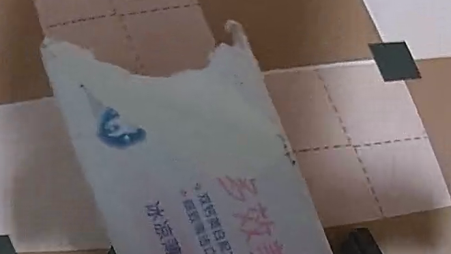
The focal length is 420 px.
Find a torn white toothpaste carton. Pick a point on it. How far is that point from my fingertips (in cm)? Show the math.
Where the fingertips would meet: at (247, 244), depth ≈ 12.9 cm
Torn white toothpaste carton: at (200, 204), depth ≈ 9.5 cm
Forward = object depth − fingertip depth = 9.5 − 12.9 = -3.4 cm
Right of the fingertips ≈ -1.1 cm
Down from the fingertips ≈ -1.9 cm
Straight-line distance = √(forward² + right² + down²) = √((-3.4)² + (-1.1)² + (-1.9)²) = 4.0 cm
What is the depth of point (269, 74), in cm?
12.2
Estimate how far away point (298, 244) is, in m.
0.095
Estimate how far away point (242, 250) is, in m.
0.094
